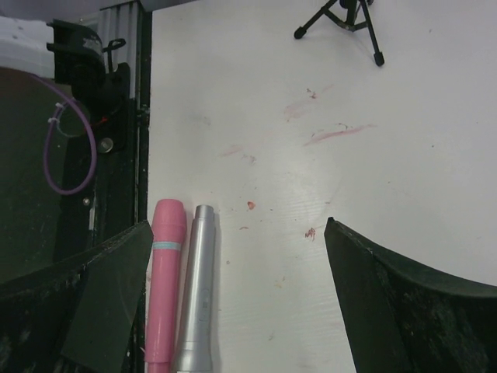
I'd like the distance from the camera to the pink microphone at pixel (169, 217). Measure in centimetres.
40.7 cm.
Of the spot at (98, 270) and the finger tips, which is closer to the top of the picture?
The finger tips.
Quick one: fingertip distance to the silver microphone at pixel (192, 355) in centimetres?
25.8 cm.
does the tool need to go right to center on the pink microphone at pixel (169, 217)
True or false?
False.
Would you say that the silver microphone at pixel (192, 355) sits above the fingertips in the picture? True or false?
False.
